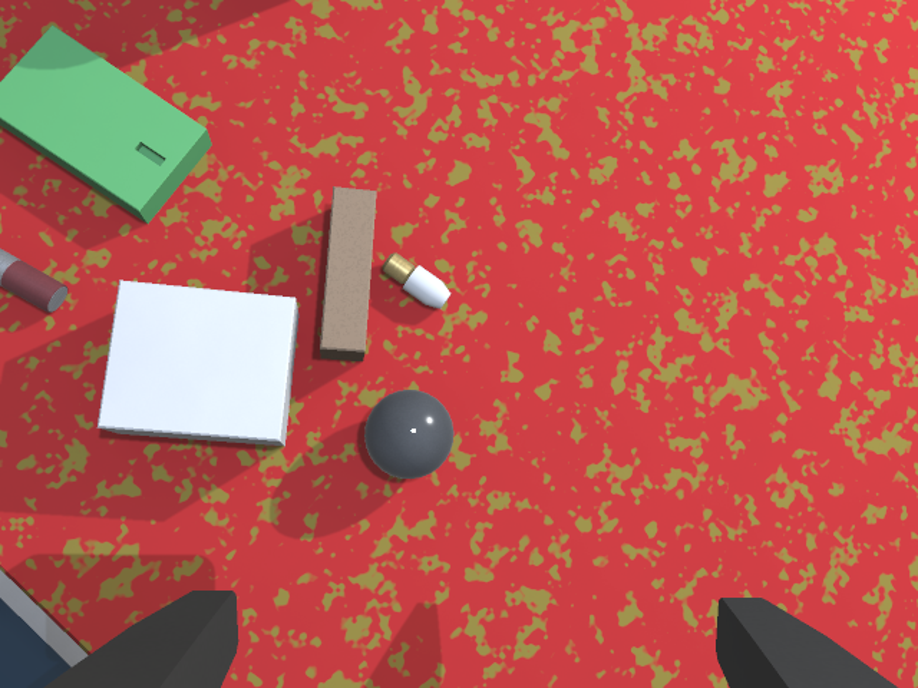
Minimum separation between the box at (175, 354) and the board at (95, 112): 3.7 centimeters
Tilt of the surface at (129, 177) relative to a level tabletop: 0°
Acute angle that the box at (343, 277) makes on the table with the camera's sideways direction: 87°
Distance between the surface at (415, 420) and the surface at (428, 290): 7.0 centimeters
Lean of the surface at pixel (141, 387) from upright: 90°
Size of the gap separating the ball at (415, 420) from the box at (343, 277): 2.1 centimeters
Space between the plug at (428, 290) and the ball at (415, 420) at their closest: 4.4 centimeters
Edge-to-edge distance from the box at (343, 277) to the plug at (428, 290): 0.6 centimeters
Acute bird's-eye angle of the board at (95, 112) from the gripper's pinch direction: 32°
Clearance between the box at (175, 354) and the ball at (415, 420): 3.5 centimeters
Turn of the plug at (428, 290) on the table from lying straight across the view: 34°
